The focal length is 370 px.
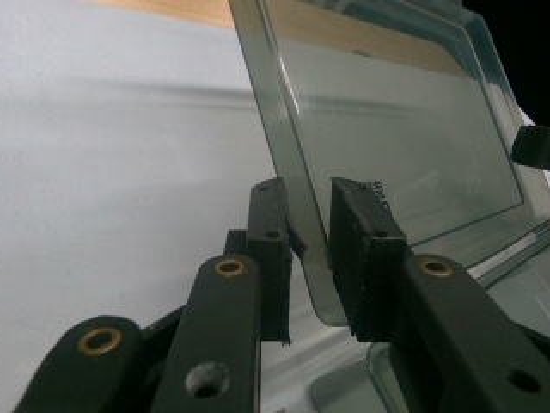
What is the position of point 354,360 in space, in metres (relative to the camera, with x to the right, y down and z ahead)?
(0.028, 0.054, 0.131)

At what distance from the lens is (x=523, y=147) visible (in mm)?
220

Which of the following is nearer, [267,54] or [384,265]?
[384,265]

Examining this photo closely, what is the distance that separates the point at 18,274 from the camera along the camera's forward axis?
0.095 metres

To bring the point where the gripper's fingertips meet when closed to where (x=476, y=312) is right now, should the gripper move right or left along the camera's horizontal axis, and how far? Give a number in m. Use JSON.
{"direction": "right", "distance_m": 0.024}

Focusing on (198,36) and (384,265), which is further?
(198,36)

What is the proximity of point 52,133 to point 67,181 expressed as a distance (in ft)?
0.065

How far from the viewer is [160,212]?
0.415ft

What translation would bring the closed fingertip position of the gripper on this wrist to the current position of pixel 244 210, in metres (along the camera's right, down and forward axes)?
(-0.020, 0.000, 0.035)

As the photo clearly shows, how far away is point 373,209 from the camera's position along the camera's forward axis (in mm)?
88

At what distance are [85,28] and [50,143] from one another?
0.068 meters

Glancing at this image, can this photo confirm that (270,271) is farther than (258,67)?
No

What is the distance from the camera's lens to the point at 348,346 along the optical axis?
131mm

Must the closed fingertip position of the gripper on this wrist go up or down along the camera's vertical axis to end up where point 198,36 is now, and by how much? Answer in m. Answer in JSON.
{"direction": "up", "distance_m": 0.092}

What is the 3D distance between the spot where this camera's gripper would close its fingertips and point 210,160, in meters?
0.056

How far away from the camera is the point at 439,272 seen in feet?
0.236

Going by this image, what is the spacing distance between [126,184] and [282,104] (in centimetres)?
5.9

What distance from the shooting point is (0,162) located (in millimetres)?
108

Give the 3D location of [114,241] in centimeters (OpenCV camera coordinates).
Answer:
(-4.9, 1.1, 11.3)

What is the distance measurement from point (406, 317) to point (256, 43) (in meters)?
0.091

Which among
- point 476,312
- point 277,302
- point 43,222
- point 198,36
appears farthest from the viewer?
point 198,36

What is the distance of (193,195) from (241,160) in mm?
32

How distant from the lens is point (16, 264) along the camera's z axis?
9.6 centimetres

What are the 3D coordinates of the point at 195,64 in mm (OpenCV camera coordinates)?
(-39, -70, 182)

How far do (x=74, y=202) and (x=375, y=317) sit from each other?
0.093 metres

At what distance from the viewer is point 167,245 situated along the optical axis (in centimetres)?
12.1

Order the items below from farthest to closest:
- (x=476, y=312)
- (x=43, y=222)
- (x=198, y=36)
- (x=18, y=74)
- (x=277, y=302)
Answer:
(x=198, y=36), (x=18, y=74), (x=43, y=222), (x=277, y=302), (x=476, y=312)
